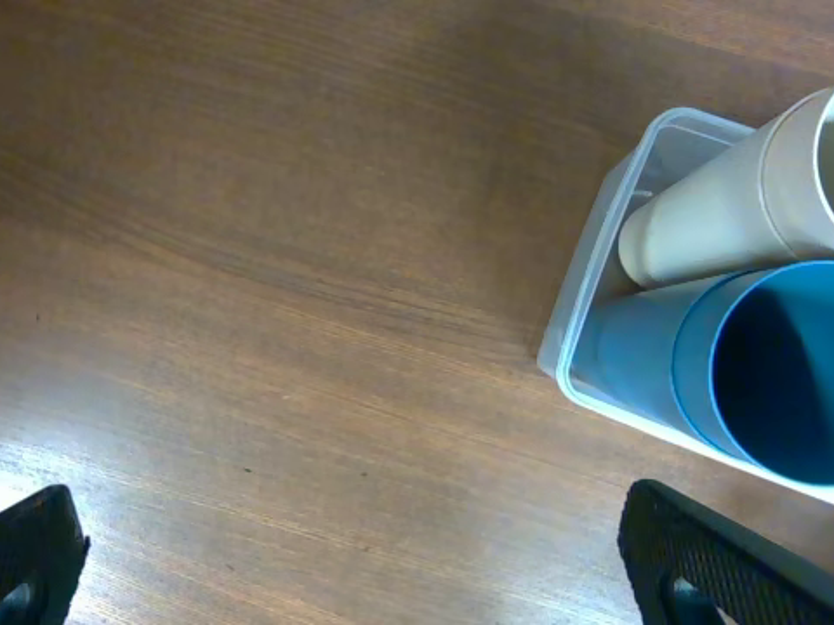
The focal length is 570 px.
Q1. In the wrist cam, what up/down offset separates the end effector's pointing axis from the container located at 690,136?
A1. In the gripper's frame, the container located at 690,136 sits relative to its pointing line, up or down, at 2.1 cm up.

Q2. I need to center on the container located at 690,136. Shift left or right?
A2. For alignment with the container located at 690,136, the direction of travel is right.

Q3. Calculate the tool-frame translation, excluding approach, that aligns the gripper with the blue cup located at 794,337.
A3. The sideways and vertical offset from the gripper's axis to the blue cup located at 794,337 is 22.0 cm right and 6.2 cm down.

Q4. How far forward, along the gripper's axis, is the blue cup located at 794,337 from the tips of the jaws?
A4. For the fingertips to be even with the blue cup located at 794,337, the arm must advance 17.7 cm.

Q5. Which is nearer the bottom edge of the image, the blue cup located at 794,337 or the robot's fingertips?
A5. The robot's fingertips are nearer the bottom of the image than the blue cup located at 794,337.

